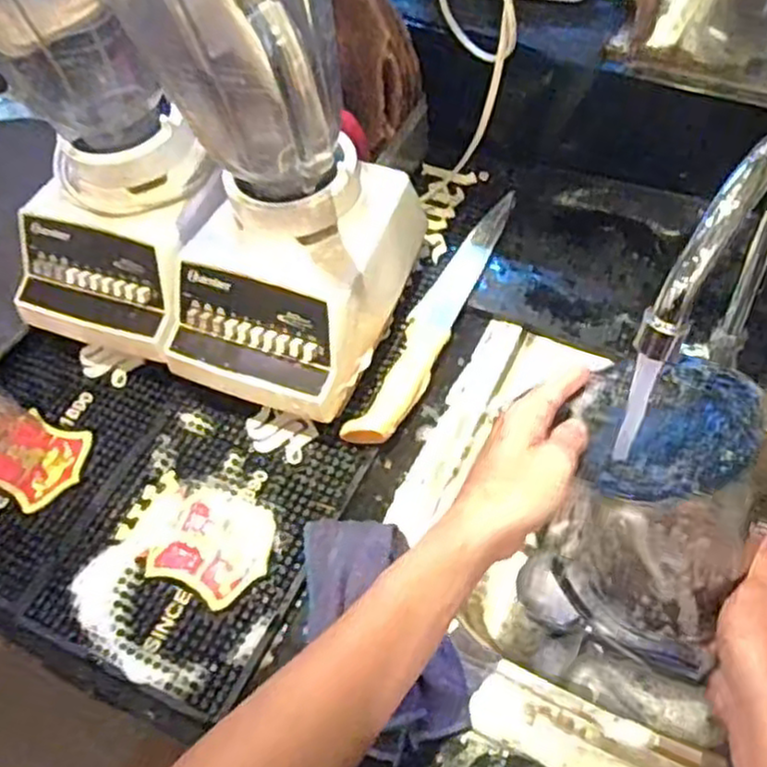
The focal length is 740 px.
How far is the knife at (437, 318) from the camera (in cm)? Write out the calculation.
Edges: (514, 193), (361, 445)
Physical span across the line of sight ≈ 26.5 cm
Apparent span = sqrt((514 - 361)^2 + (445 - 193)^2) = 295 px
Distance from the camera = focal length * physical span / apparent span = 740 * 26.5 / 295 = 66.5 cm
